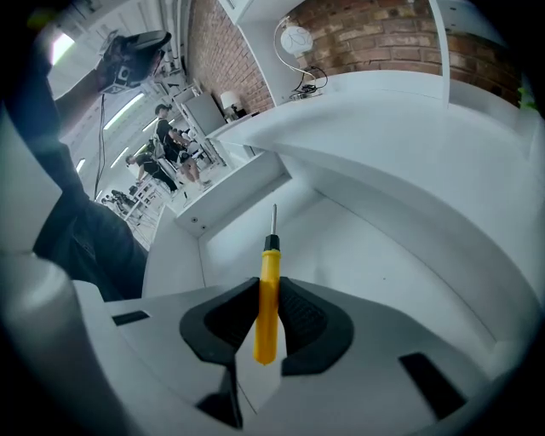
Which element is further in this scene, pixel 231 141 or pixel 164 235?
pixel 231 141

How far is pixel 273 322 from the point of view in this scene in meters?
0.093

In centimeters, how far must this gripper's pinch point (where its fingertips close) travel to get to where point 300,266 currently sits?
9.3

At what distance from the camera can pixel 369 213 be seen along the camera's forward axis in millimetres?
160

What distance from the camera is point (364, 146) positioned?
80mm

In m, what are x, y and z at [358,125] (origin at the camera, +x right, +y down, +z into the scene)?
(0.093, -0.101, 0.106)

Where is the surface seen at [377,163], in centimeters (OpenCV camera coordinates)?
(6.8, -3.6, 6.5)

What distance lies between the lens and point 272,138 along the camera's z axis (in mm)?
169

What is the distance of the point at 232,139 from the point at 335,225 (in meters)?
0.350

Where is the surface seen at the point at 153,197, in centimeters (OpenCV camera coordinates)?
(-377.9, -68.2, 319.3)

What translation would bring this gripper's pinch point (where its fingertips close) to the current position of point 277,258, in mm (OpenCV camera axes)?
(12, -15, 11)

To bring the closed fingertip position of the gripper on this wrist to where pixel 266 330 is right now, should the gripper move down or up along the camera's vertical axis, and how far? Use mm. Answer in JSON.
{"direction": "down", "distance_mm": 42}

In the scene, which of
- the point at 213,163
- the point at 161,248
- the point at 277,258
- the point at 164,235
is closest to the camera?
the point at 277,258

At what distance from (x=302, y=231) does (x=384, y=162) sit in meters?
0.168

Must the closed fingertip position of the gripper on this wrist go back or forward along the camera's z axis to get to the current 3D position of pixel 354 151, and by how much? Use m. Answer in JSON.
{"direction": "back", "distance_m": 0.026}

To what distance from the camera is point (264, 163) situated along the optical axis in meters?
0.310

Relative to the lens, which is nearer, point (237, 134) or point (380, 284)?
point (380, 284)

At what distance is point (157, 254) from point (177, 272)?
0.151 ft

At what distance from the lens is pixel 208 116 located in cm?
193.6

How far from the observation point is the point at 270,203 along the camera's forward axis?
11.62 inches

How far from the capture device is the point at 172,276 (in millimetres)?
165

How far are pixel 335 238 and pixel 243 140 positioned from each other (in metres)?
0.269

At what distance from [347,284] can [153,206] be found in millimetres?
4872

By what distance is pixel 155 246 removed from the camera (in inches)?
6.70

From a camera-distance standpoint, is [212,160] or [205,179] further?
[212,160]

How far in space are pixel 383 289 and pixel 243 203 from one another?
1.103 ft

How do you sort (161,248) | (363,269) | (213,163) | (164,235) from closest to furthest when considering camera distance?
(363,269)
(161,248)
(164,235)
(213,163)
